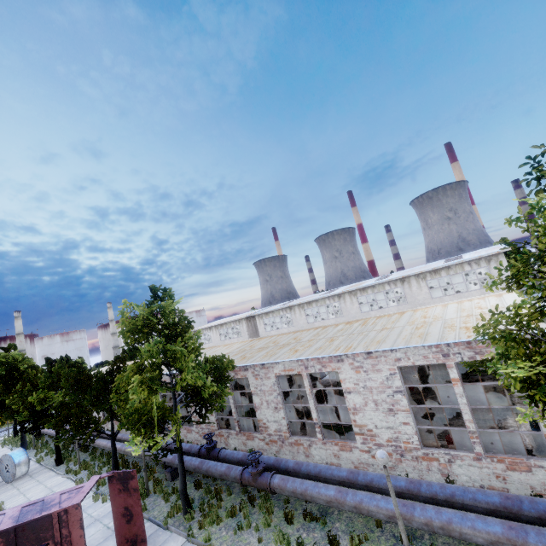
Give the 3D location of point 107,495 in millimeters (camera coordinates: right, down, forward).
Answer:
(-9013, 12071, 14828)

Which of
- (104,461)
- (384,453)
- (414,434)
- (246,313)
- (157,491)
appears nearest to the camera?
(384,453)

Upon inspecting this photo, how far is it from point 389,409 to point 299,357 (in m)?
4.42

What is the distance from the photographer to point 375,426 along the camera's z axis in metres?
11.4

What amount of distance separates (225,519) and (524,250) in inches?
531

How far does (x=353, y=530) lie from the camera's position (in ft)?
27.7

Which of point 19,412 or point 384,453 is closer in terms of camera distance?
point 384,453

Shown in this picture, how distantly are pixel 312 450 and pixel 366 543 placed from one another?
197 inches

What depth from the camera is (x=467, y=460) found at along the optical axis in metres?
9.53

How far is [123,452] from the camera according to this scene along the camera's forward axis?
1809cm

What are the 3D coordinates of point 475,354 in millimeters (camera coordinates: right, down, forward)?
(6900, 2775, 9297)

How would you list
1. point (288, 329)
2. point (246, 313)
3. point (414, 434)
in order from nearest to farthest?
point (414, 434) < point (288, 329) < point (246, 313)

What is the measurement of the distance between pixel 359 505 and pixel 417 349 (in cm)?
548

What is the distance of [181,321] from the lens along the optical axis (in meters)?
13.6

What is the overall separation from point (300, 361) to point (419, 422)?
732cm

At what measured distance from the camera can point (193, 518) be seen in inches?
446

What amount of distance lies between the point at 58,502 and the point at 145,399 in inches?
154

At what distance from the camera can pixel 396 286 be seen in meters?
31.6

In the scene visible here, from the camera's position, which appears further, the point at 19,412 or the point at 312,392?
the point at 19,412

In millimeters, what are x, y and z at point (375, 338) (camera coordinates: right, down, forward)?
(4781, 3035, 12695)

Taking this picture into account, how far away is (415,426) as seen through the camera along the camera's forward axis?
10578 millimetres

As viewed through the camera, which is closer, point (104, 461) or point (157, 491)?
point (157, 491)

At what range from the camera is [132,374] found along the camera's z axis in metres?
11.4
